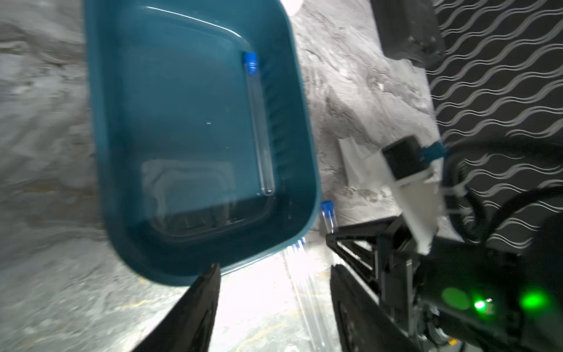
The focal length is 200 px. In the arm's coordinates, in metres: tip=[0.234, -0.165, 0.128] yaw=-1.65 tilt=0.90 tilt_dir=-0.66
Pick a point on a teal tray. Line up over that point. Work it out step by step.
Teal tray: pixel (304, 121)
Spot straight below the gripper: (233, 259)
Gap right in the image: about 0.069 m
Gap up in the image: about 0.117 m
Image right, in the arm's axes = (cos(yaw), sin(yaw)) = (cos(-1.65), sin(-1.65)) = (-0.079, -0.997)
Image up, in the arm's axes = (-sin(yaw), cos(yaw)) = (0.997, -0.079)
Move = gap right * image right + gap up * image up = 0.069 * (-0.079, -0.997) + 0.117 * (0.997, -0.079) = (0.111, -0.078) m
New position = tip + move = (0.234, -0.165) + (0.111, -0.078) = (0.345, -0.243) m
Distance to move = sqrt(0.111^2 + (-0.078)^2) = 0.136 m
Lined up before moving (within 0.02 m)? 0.136 >= 0.02, so no
